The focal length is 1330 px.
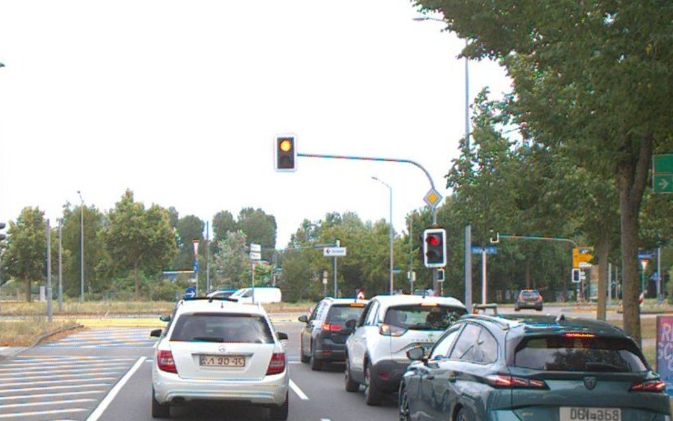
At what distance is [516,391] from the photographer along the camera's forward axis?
11.3 m

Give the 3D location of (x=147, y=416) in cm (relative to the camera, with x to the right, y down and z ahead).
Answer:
(-245, 255, 1705)

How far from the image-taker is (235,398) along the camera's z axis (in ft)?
52.9

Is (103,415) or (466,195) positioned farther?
(466,195)

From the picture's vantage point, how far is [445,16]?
18.5 meters

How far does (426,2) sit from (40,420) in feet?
24.6

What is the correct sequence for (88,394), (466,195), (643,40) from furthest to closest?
(466,195), (88,394), (643,40)

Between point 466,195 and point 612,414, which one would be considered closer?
point 612,414

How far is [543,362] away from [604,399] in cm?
57

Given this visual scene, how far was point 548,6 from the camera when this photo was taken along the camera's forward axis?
17.5 m

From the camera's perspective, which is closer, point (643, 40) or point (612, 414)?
point (612, 414)

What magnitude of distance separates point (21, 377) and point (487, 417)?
1380 cm

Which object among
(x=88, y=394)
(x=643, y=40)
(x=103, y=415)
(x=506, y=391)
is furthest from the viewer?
(x=88, y=394)

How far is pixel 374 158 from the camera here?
1441 inches

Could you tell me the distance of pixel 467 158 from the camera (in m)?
29.0

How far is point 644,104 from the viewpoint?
1635cm

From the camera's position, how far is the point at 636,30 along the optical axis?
17.2m

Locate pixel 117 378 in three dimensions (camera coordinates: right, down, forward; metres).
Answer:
(-3.98, 2.91, 23.94)

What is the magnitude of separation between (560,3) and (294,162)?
19993 mm

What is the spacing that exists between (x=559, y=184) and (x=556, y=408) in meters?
32.3

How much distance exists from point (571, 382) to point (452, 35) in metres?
8.60

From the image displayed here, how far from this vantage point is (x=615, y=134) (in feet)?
65.9

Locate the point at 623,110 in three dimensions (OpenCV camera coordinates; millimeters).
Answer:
(3509, -1157, 16780)
